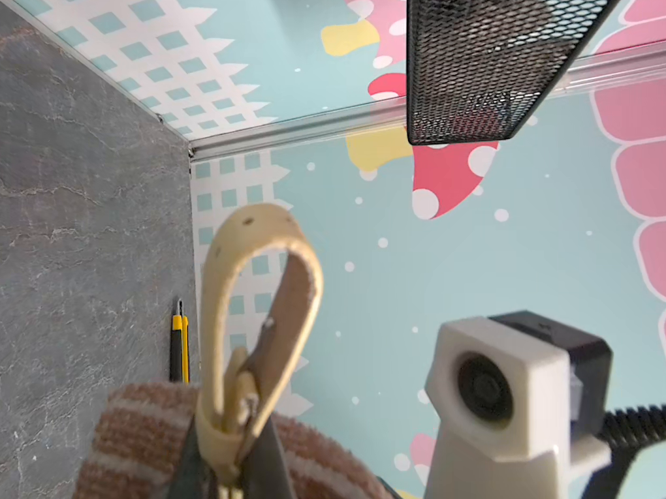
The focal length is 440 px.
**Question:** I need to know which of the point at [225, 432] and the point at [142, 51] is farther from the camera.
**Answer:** The point at [142, 51].

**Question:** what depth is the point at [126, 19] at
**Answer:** 42.0 cm.

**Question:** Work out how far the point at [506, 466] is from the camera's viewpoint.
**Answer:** 16.1 cm.

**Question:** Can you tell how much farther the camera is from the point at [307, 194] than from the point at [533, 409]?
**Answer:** 62.8 cm.

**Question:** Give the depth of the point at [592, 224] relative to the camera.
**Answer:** 72.2 cm.

